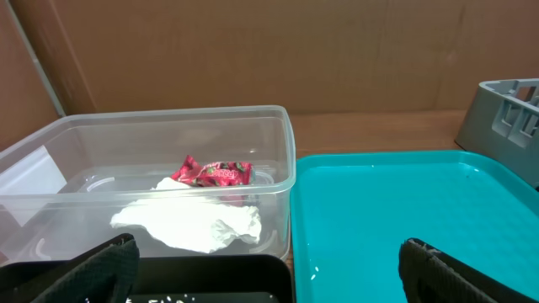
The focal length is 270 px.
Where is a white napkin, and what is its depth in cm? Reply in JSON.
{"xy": [197, 224], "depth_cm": 28.6}
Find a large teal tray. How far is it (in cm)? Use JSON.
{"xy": [466, 201], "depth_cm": 34.6}
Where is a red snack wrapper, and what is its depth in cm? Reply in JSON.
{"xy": [220, 173], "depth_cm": 33.2}
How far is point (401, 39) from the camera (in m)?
0.527
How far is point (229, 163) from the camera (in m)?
0.331
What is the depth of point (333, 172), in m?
0.410
